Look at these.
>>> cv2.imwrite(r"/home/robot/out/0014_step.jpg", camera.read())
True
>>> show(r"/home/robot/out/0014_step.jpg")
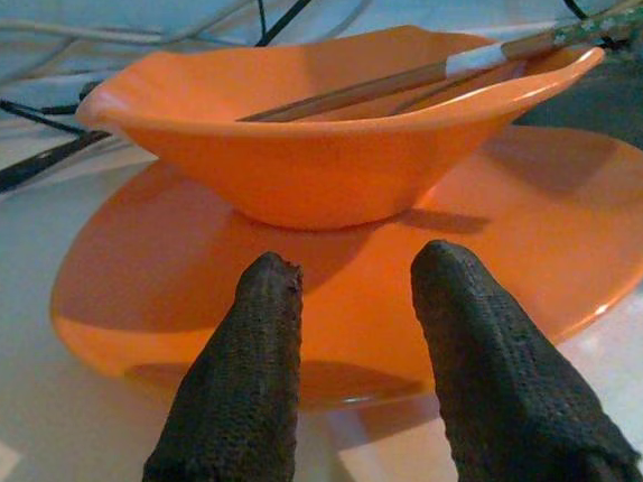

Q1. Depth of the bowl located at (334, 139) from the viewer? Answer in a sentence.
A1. I'd say 10.3 cm.

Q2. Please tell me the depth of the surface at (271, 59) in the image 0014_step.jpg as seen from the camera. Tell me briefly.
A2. About 25.8 cm.

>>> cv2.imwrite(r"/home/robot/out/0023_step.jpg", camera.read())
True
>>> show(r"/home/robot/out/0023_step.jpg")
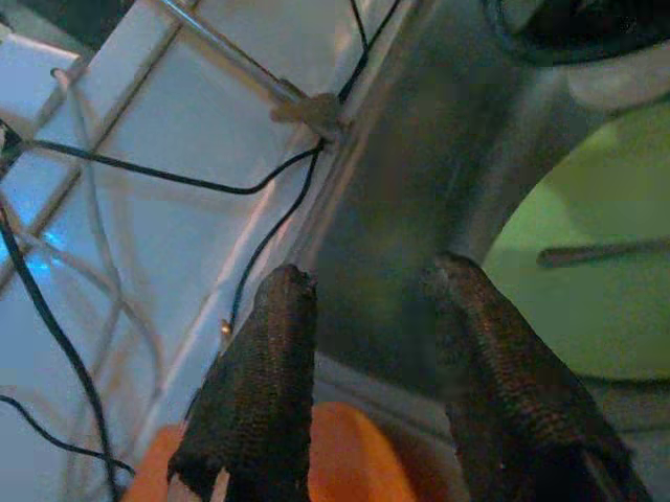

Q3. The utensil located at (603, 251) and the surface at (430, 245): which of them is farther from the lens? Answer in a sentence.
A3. My answer is the surface at (430, 245).

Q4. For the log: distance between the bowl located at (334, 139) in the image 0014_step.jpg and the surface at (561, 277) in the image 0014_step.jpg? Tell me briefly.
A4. Roughly 8.2 cm in a straight line.

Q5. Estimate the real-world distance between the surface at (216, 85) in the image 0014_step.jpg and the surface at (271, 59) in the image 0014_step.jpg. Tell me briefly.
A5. Straight line: 3.7 cm.

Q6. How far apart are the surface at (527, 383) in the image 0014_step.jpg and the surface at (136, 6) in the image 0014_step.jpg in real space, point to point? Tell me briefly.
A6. Looks like 43.2 cm.

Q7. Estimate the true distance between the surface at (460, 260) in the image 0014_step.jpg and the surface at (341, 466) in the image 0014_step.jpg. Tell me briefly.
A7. Roughly 5.7 cm in a straight line.

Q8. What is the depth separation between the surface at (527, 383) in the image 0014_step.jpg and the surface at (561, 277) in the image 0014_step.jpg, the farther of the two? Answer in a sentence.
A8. My estimate is 7.4 cm.

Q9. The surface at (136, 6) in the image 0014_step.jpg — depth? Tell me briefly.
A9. Somewhere near 38.4 cm.

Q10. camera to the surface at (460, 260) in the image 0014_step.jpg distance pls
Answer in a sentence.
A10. The camera is 8.7 cm from the surface at (460, 260) in the image 0014_step.jpg.

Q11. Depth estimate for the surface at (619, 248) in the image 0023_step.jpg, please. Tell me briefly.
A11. About 32.4 cm from the camera.

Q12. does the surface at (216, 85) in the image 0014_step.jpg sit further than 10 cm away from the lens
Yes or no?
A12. yes

